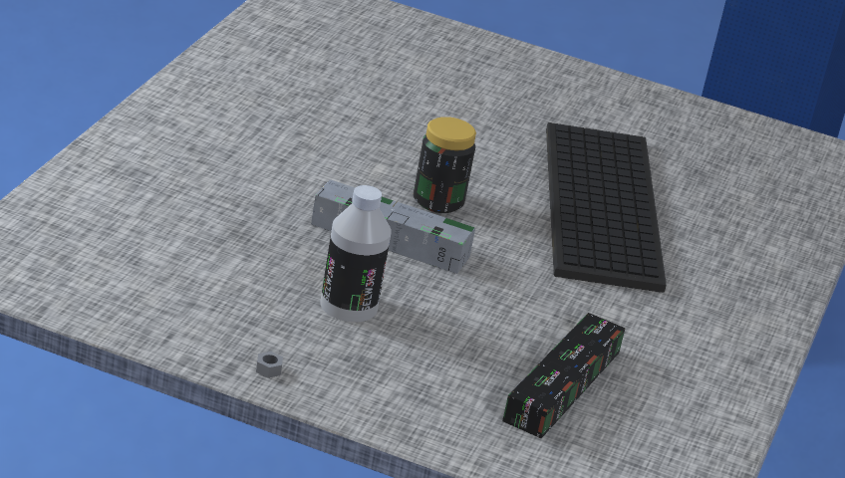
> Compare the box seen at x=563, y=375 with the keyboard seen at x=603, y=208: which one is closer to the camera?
The box.
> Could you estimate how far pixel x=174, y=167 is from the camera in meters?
2.5 meters.
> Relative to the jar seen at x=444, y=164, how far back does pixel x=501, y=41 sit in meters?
0.5 meters.
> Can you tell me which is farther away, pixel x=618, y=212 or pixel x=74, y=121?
Pixel x=74, y=121.
